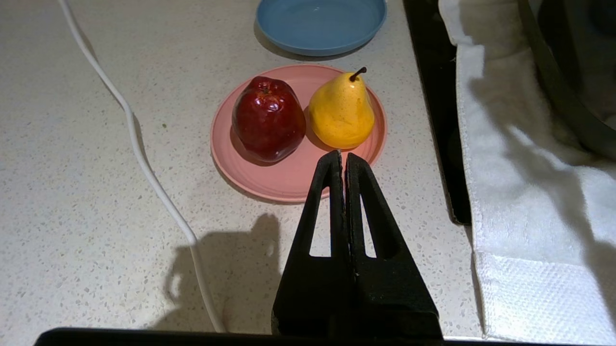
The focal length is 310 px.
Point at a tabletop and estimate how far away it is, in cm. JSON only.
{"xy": [96, 202], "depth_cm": 33.1}
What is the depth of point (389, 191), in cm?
32.6
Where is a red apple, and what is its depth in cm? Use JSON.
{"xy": [268, 118], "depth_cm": 28.2}
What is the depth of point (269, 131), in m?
0.288
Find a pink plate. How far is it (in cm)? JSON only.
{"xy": [288, 180], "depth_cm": 32.8}
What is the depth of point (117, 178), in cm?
34.5
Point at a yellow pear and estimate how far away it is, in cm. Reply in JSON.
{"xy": [341, 112], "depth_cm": 29.8}
